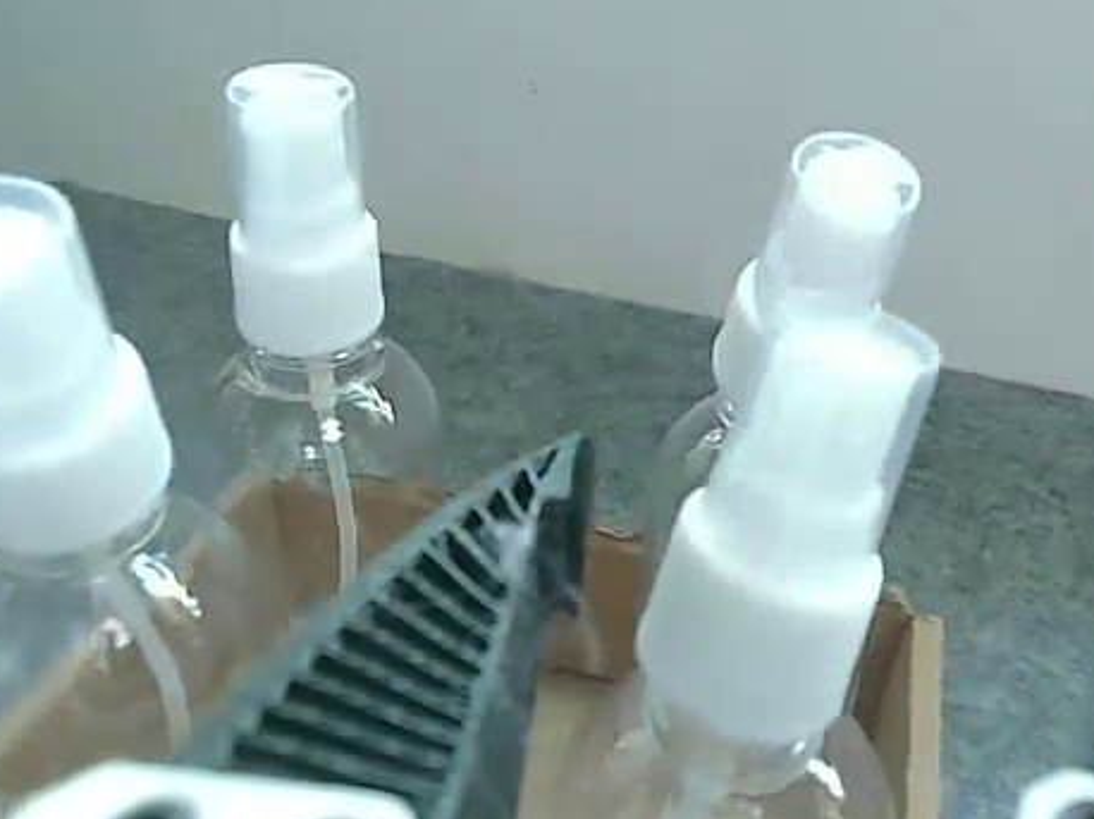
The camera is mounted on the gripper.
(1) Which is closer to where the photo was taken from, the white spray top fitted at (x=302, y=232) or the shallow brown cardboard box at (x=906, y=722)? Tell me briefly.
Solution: The white spray top fitted is closest.
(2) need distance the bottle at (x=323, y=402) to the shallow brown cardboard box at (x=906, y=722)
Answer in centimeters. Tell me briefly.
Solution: Estimated: 11.8 cm.
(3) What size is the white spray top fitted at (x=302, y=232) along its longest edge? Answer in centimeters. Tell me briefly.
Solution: Looks like 4.5 cm.
